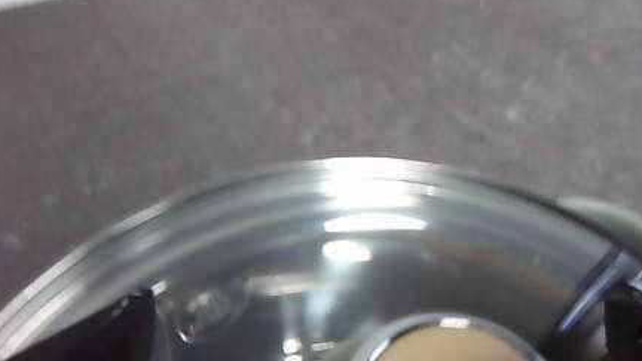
<question>For alignment with the lid seen at <265, 266>, would you move the gripper left or right?
A: right B: left</question>
<answer>B</answer>
<question>Estimate how much forward motion is left before the fingertips draw even with the lid seen at <265, 266>.
A: 16.7 centimeters B: 10.5 centimeters C: 6.5 centimeters</question>
<answer>B</answer>
